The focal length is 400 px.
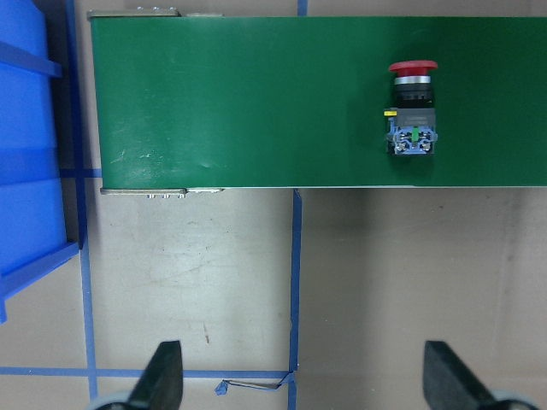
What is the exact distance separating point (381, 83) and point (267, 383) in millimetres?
360

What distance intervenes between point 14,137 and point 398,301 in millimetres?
426

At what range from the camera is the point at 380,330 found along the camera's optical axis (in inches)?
18.35

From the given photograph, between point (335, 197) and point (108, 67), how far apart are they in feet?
0.85

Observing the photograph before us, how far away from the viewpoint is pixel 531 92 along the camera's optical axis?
0.36m

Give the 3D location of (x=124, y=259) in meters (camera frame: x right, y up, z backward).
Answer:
(-0.172, -0.060, -0.450)

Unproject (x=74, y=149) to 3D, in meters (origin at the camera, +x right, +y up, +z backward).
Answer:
(-0.218, 0.062, -0.429)

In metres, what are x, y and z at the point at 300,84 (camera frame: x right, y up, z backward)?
(0.022, 0.110, -0.357)

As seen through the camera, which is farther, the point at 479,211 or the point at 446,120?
the point at 479,211

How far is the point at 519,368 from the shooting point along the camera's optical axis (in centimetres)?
47.6

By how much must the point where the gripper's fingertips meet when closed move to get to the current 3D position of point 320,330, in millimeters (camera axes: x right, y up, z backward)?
(41, -88, -305)

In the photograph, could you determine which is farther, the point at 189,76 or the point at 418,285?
the point at 418,285

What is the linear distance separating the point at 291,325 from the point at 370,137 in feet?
0.78

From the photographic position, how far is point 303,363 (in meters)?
0.47

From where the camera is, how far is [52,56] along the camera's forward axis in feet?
1.36

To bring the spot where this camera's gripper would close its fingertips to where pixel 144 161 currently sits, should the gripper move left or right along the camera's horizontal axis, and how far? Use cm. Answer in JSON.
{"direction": "left", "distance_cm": 13.3}

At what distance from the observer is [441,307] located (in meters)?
0.46

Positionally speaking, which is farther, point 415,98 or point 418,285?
point 418,285

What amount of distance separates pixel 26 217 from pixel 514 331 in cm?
54.3

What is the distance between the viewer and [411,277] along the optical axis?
1.495 ft

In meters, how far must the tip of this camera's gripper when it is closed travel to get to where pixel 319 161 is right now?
0.23

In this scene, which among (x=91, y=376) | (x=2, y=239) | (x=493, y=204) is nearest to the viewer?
(x=2, y=239)

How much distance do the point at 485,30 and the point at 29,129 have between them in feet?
1.40

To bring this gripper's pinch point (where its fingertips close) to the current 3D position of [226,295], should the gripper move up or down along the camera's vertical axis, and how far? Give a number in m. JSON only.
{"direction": "down", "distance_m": 0.046}

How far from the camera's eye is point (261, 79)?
14.00 inches

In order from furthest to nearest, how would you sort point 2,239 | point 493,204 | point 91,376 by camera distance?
point 91,376 → point 493,204 → point 2,239

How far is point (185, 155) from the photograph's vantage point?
0.36 meters
